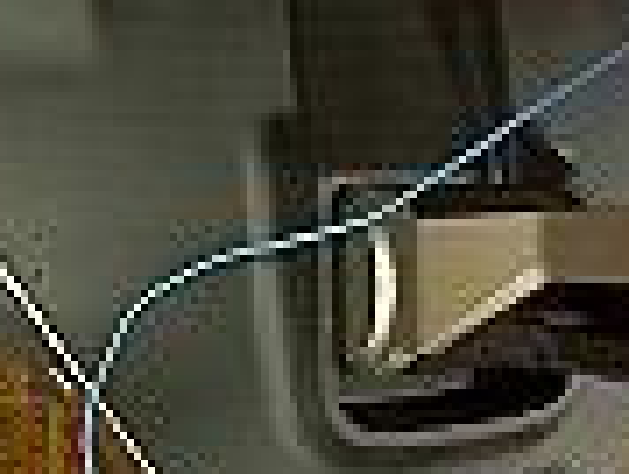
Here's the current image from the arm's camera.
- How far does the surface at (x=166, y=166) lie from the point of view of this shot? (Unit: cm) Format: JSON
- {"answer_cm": 42.2}
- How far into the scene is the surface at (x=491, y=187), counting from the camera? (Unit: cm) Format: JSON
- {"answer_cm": 44.5}
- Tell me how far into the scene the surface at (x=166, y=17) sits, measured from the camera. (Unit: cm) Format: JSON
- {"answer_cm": 43.5}
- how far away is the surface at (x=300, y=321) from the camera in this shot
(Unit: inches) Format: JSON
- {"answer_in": 16.1}
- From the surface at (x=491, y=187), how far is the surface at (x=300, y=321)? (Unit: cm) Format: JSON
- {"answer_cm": 15.8}
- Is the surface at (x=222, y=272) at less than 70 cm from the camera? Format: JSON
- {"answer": true}
